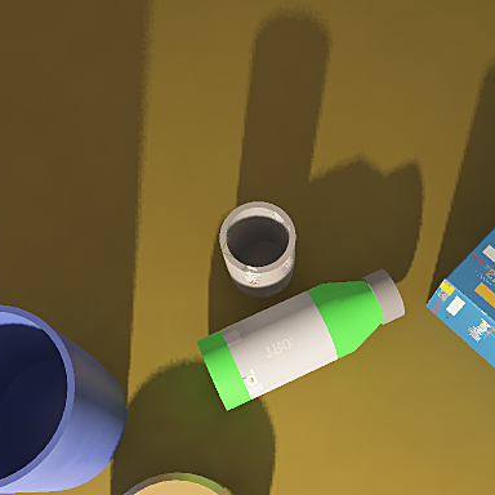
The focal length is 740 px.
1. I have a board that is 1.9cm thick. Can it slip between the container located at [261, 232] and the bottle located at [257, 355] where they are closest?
no
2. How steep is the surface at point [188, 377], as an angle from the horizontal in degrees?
0 deg
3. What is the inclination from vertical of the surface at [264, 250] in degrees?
90 deg
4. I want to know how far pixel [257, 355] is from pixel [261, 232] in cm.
8.5cm
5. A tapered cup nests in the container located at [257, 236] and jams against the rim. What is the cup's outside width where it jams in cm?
3.5cm
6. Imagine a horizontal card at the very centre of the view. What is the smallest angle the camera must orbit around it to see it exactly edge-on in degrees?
71 deg
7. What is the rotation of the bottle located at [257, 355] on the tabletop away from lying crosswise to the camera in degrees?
24 deg
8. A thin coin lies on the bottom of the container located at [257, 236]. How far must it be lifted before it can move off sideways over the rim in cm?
5.4cm
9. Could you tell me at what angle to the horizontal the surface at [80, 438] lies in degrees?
90 deg
